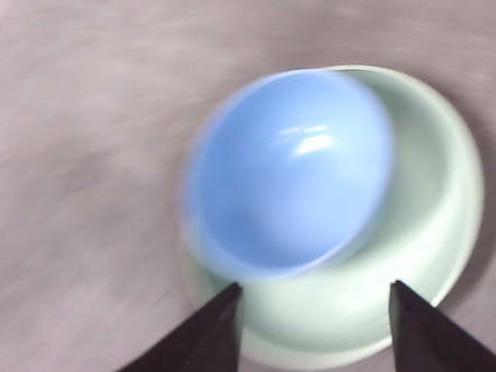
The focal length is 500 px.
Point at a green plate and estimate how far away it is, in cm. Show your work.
Location: (323, 318)
Endpoints: (318, 368), (428, 87)
Span in the image = √((428 − 318)² + (368 − 87)²) = 302 px
Real span ≈ 17.9 cm
Depth = focal length × real span / span in the image = 500 × 17.9 / 302 = 29.6 cm
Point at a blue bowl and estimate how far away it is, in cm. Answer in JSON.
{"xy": [286, 180], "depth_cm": 34.9}
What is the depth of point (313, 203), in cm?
33.9
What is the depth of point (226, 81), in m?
0.427
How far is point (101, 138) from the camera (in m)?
0.470
